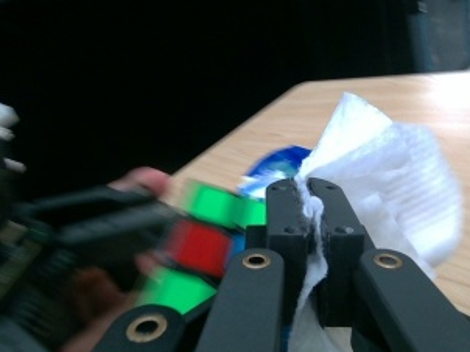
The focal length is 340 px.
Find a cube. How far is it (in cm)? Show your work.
Pixel: (204, 246)
Edge pixels: (191, 268), (206, 225)
Size in the image = √((206 − 191)² + (268 − 225)²) = 46 px
Physical size ≈ 1.6 cm
Depth = focal length × physical size / size in the image = 340 × 1.6 / 46 = 11.8 cm
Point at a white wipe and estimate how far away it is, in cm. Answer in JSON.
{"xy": [391, 187], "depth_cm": 13.4}
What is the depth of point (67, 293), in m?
0.148
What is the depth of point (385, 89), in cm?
52.1
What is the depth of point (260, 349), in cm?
4.8
